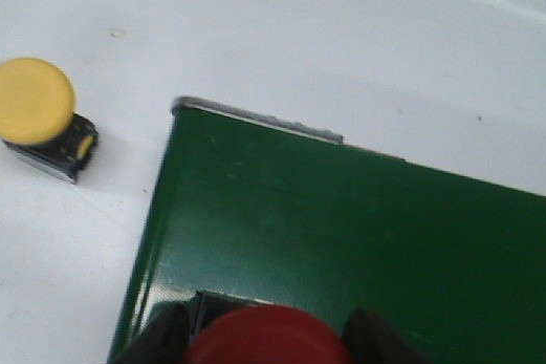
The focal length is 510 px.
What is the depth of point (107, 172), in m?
0.288
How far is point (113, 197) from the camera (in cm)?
28.6
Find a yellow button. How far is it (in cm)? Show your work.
Pixel: (27, 97)
Endpoints: (26, 58), (26, 145)
Size in the image = 145 − 58 = 87 px
Real size ≈ 3.7 cm
Distance from the camera = focal length × real size / size in the image = 510 × 3.7 / 87 = 21.7 cm
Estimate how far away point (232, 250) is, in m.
0.225
